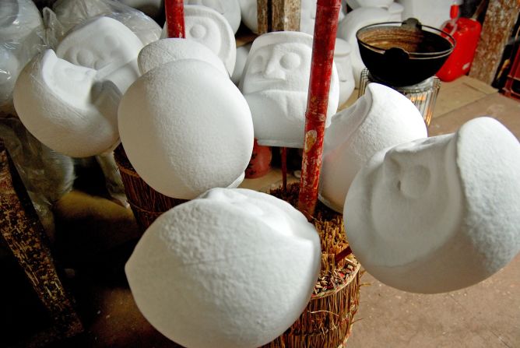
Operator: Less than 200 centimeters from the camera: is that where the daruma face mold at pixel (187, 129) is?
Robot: yep
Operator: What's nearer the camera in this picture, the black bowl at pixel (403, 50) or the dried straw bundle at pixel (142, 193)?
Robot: dried straw bundle
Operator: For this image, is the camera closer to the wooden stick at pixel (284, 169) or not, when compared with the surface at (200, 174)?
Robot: nope
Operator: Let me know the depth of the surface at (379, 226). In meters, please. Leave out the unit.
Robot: 0.966
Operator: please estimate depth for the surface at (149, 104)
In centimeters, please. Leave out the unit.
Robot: 105.6
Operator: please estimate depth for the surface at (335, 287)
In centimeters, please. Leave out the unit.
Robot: 112.3
